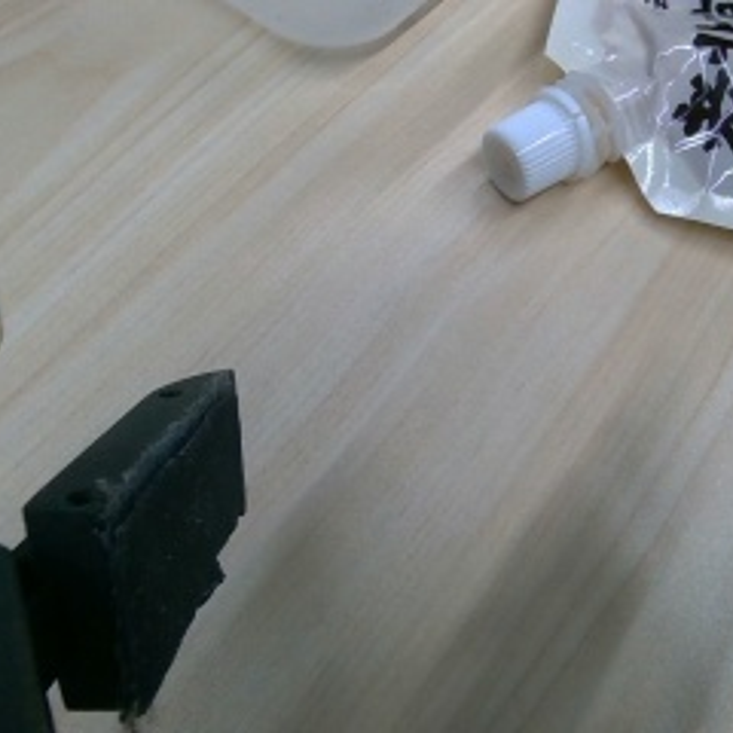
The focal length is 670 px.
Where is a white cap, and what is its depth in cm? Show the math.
Pixel: (542, 145)
Opposite edges: (488, 162), (587, 123)
Span in pixels = √((587 − 488)² + (162 − 123)²) = 106 px
Real span ≈ 2.3 cm
Distance = focal length × real span / span in pixels = 670 × 2.3 / 106 = 14.5 cm
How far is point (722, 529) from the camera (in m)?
0.12
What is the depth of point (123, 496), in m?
0.07
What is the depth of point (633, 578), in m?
0.12
